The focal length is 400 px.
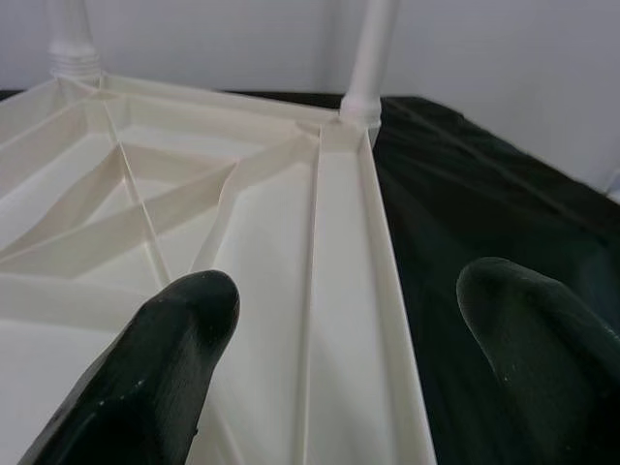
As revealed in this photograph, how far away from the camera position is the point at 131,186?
0.914ft

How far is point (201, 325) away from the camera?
0.258 feet

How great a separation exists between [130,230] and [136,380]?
18.9cm

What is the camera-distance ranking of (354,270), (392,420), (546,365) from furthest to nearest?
(354,270), (392,420), (546,365)

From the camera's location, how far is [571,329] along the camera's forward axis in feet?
0.22

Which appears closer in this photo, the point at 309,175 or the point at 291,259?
the point at 291,259

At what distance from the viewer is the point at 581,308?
0.232 ft

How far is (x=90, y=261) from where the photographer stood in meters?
0.21

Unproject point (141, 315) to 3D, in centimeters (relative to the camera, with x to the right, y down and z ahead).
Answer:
(-3.3, 1.6, 7.5)

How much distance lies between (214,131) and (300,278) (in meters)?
0.21

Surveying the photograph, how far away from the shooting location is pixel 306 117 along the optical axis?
364 mm

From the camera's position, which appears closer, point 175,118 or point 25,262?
point 25,262

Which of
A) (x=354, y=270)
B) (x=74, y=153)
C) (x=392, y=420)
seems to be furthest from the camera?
(x=74, y=153)

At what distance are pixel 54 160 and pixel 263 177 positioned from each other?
15.3 cm

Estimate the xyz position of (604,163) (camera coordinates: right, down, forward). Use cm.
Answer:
(59.7, -14.4, 80.3)

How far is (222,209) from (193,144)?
4.39 inches

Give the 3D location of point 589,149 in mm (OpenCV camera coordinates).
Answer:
(615, -186, 871)

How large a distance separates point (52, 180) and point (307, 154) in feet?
0.66

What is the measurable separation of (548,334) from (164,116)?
362 mm

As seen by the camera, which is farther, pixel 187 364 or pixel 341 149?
pixel 341 149

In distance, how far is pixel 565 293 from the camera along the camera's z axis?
0.08 m

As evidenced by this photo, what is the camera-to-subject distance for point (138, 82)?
1.189 ft

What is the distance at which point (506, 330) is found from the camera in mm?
83
